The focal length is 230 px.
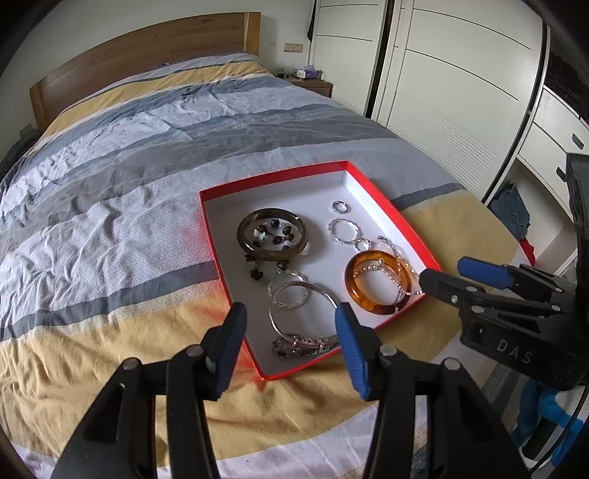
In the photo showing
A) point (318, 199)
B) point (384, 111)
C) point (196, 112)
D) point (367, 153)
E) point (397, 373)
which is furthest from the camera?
point (384, 111)

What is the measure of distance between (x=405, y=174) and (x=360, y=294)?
10.91 inches

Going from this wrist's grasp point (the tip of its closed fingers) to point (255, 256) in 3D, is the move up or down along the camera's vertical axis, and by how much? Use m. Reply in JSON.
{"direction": "up", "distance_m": 0.026}

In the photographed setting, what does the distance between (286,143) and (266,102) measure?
34.4 centimetres

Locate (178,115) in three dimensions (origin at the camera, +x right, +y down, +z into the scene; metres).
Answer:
(-0.333, -0.388, 0.521)

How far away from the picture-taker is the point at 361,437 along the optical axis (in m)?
0.13

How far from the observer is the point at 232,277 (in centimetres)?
21.7

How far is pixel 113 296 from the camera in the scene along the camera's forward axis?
18.7cm

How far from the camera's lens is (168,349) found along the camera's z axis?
0.16 m

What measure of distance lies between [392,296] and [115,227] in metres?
0.36

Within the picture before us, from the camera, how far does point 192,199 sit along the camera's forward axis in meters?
0.28

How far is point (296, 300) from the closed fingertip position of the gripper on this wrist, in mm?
81

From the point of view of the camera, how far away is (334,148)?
38.9 cm

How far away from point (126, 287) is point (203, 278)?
94mm

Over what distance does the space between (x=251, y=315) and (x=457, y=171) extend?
119.0 centimetres

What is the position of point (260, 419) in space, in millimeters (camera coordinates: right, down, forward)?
(-24, 133, 137)

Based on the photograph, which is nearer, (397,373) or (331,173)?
(397,373)

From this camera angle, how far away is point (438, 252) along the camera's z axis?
0.830 ft

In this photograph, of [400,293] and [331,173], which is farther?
[331,173]

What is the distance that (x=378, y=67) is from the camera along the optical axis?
1003 millimetres

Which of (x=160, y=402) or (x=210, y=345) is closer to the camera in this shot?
(x=210, y=345)

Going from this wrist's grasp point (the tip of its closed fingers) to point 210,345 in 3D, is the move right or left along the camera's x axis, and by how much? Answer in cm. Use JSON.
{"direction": "left", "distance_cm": 3.2}

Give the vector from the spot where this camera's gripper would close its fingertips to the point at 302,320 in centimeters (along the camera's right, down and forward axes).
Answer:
(1.0, 3.1, 6.8)

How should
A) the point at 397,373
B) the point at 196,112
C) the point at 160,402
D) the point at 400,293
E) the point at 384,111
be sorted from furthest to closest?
the point at 384,111 → the point at 196,112 → the point at 400,293 → the point at 160,402 → the point at 397,373

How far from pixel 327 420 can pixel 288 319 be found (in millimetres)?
97

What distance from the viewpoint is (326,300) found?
0.21 metres

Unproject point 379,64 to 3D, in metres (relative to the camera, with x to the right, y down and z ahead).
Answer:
(0.546, -1.140, 0.978)
